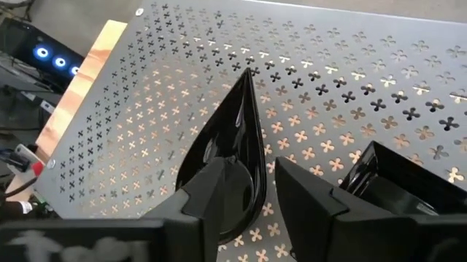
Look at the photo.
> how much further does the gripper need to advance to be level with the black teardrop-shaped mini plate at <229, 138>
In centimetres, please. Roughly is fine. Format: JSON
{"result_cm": 3}
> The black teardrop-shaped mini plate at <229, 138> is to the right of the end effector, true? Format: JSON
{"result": false}
